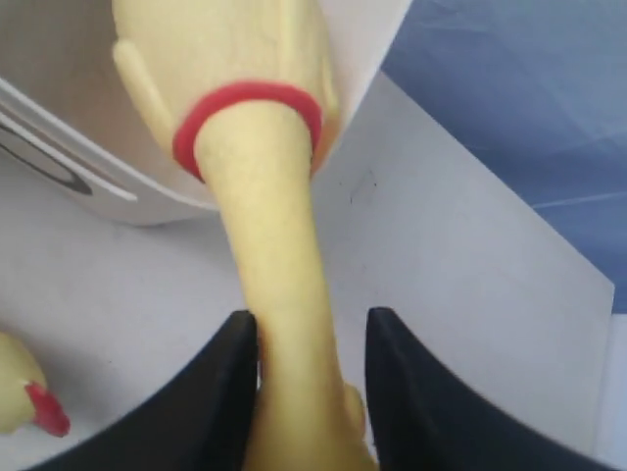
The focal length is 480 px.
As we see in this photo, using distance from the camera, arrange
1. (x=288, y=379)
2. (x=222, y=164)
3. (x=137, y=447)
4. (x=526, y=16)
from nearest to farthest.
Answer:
(x=137, y=447) < (x=288, y=379) < (x=222, y=164) < (x=526, y=16)

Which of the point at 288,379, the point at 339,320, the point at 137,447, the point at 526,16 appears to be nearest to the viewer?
the point at 137,447

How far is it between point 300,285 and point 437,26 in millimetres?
460

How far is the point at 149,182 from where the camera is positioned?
0.15 m

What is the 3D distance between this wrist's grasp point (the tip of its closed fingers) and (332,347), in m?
0.006

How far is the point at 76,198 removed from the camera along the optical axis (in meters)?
0.27

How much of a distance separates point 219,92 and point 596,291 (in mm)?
559

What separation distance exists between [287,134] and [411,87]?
0.49m

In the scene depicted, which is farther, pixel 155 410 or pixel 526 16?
pixel 526 16

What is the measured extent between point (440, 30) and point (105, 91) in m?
0.36

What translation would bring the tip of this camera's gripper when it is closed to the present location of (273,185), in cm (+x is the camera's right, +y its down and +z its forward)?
(-1.0, -4.0, 0.9)

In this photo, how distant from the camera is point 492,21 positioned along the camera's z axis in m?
0.47

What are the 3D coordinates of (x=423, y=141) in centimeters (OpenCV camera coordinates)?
(10.0, -6.6, 43.5)

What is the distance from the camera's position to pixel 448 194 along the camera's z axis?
444 millimetres

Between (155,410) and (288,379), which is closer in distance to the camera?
(155,410)

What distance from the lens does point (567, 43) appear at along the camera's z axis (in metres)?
0.46

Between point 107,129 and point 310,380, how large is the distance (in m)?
0.23

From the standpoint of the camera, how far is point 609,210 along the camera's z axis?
0.64m

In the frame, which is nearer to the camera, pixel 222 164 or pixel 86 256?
pixel 222 164

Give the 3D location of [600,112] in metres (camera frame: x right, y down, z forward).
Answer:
(0.299, -0.107, 0.508)

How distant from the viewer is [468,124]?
59.6 centimetres

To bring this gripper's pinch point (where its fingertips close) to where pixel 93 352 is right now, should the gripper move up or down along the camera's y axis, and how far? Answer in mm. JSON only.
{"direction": "down", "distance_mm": 45}

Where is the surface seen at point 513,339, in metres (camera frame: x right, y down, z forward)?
(0.193, 0.119, 0.467)

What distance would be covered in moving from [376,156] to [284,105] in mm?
270

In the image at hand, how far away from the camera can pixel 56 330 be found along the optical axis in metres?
0.26

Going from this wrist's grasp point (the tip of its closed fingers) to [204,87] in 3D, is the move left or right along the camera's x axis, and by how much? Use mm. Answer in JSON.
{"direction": "left", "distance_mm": 30}

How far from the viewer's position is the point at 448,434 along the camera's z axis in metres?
0.07
